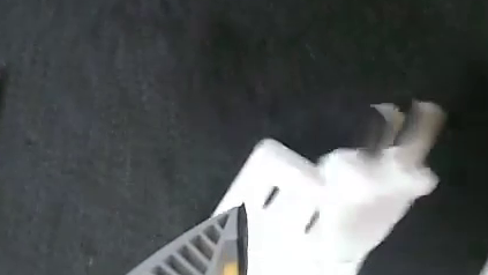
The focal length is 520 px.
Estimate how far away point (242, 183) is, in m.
0.147
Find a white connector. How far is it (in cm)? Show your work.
Location: (317, 217)
Edges: (250, 156), (366, 256)
Apparent size = sqrt((366 - 250)^2 + (256 - 156)^2) = 153 px
Real size: about 4.2 cm
Depth = focal length * real size / apparent size = 520 * 4.2 / 153 = 14.3 cm
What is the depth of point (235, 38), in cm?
14.5
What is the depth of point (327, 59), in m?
0.142
